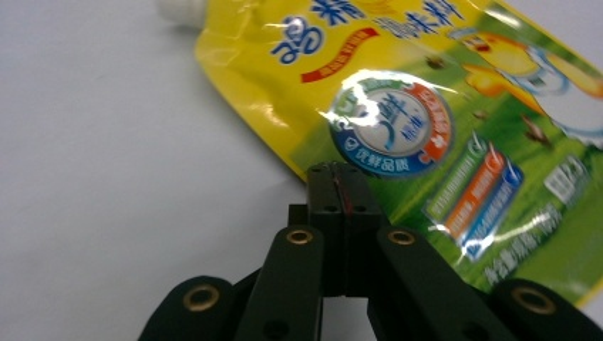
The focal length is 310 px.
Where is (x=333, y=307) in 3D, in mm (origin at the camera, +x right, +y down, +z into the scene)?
(10, 45, 100)

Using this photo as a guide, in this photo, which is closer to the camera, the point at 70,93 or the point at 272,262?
the point at 272,262

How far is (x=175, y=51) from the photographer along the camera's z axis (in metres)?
0.149

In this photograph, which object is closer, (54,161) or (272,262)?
(272,262)

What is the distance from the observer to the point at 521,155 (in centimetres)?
9.6

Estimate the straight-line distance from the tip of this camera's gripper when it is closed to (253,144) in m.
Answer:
0.033

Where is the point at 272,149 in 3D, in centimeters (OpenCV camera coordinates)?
(-1.1, -0.8, 11.1)

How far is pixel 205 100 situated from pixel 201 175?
0.121 ft

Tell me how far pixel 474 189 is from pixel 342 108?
4.8cm

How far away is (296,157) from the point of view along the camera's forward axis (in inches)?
4.18

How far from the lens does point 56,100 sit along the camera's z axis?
132 mm

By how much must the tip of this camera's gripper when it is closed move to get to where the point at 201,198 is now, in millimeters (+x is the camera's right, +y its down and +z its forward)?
(-47, 3, 1)

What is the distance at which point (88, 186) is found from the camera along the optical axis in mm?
114

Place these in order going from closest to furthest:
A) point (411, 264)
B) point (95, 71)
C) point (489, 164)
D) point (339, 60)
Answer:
1. point (411, 264)
2. point (489, 164)
3. point (339, 60)
4. point (95, 71)

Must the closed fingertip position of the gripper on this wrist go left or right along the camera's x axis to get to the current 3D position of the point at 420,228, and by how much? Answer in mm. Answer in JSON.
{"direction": "right", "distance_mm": 25}

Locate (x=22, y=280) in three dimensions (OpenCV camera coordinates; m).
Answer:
(-0.089, 0.035, 0.097)

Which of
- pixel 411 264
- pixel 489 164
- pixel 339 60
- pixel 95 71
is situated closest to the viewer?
pixel 411 264

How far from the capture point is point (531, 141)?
0.097 metres

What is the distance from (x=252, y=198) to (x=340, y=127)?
42 millimetres

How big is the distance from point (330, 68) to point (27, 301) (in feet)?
0.411

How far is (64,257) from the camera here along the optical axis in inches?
3.98

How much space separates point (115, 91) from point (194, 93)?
0.034m

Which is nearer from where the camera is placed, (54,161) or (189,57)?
(54,161)

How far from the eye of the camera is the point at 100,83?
0.137 meters

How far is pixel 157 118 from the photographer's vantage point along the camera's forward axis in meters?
0.130

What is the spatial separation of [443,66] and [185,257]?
12.4cm

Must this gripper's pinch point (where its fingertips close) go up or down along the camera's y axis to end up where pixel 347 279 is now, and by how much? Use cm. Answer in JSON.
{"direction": "down", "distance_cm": 2.0}
